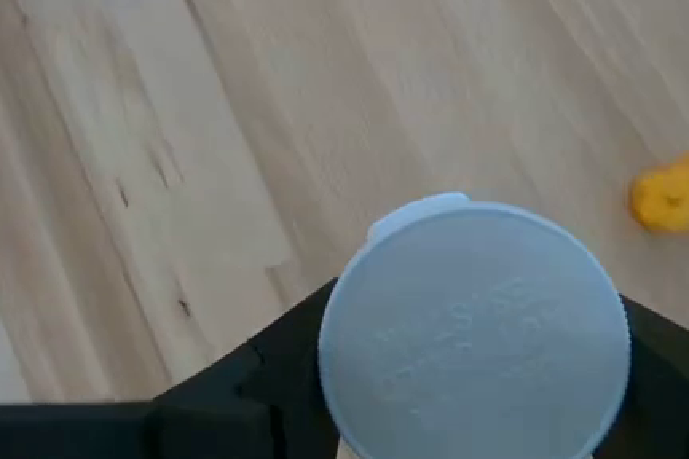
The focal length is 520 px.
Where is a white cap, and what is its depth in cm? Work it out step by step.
Location: (476, 341)
Opposite edges: (319, 343), (629, 343)
Apparent span = 629 − 319 = 310 px
True span ≈ 4.4 cm
Distance from the camera = focal length × true span ÷ apparent span = 520 × 4.4 ÷ 310 = 7.4 cm
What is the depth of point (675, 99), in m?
0.166
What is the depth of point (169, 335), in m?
0.303
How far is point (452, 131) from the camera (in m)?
0.165
